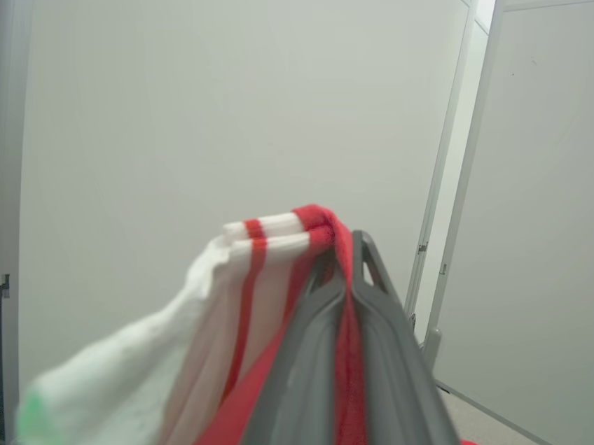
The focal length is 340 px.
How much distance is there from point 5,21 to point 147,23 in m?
0.166

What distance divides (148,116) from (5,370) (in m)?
0.428

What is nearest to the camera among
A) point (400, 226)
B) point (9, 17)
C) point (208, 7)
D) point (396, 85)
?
point (9, 17)

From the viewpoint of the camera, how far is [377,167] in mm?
841

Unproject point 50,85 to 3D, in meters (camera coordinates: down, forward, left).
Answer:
(-0.181, 0.495, 0.321)

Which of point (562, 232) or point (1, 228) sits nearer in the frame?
point (1, 228)

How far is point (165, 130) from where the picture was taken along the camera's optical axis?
0.588 meters

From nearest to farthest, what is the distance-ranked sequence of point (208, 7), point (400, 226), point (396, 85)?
point (208, 7) < point (396, 85) < point (400, 226)

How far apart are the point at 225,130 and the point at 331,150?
0.247 m

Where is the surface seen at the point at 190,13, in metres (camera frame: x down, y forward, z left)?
(-0.332, 0.567, 0.168)

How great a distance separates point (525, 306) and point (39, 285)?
0.917 meters

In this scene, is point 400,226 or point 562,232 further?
point 400,226

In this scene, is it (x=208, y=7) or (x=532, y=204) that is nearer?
(x=208, y=7)

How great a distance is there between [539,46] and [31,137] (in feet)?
3.071

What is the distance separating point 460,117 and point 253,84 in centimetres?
57.6

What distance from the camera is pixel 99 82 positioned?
52.3 cm

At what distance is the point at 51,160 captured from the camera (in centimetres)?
51.5

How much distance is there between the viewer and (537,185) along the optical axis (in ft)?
2.255

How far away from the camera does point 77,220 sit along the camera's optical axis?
0.551m

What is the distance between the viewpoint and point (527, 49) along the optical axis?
686 mm

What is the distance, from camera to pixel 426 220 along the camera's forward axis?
0.976 metres

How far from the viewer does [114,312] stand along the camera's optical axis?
61.5 cm

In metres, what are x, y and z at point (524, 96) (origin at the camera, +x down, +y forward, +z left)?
(-0.287, 0.696, -0.512)
